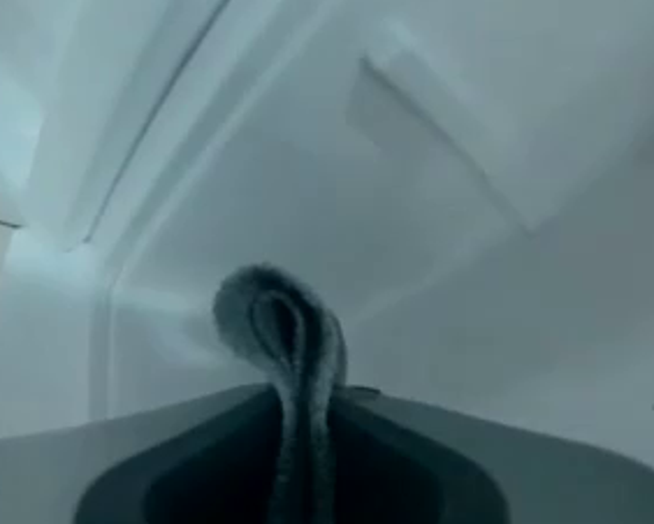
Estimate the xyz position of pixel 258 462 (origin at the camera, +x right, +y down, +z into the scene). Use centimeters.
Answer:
(-1.7, 5.2, 8.5)

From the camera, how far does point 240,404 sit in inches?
3.43

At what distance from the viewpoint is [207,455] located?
0.07 meters

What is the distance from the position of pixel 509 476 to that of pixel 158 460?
6.7cm

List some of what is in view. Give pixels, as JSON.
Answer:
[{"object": "white inner wall", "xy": [557, 86]}, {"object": "cloth", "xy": [279, 339]}]

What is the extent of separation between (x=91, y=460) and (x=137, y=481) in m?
0.01

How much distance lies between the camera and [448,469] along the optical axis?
0.211 feet

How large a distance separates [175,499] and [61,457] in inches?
0.95

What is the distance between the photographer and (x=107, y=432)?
2.60 inches

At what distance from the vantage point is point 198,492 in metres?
0.07

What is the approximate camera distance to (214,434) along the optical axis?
72 millimetres

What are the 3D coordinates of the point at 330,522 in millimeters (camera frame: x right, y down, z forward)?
(2, 76, 92)

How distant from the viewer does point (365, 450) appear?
8.1 centimetres

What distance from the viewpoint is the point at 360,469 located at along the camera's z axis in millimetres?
84
